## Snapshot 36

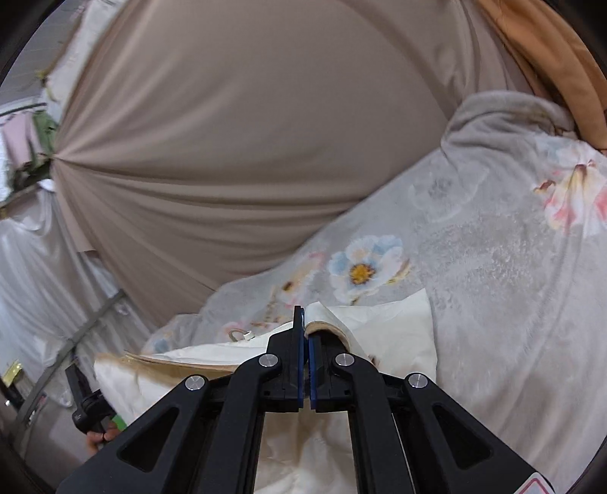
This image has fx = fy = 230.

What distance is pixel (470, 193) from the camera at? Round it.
0.36 m

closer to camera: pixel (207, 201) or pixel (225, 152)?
pixel (225, 152)

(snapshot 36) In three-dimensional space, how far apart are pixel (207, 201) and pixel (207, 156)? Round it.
0.14 m

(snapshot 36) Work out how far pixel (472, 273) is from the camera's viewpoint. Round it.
0.27 m

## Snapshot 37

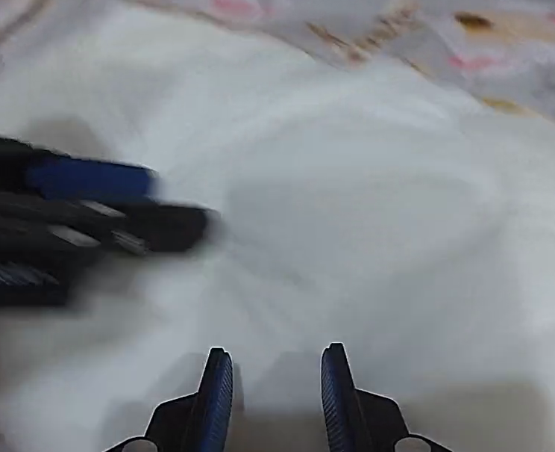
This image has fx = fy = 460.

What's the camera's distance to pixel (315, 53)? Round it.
0.39 m

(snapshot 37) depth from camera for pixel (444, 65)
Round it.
0.35 m

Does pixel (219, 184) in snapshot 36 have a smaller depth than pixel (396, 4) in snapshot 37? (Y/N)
N

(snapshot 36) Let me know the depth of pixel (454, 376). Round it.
0.20 m

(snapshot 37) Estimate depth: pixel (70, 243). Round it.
0.10 m

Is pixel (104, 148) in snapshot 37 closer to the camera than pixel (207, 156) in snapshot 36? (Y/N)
Y

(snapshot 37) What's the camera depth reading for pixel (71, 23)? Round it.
0.54 m

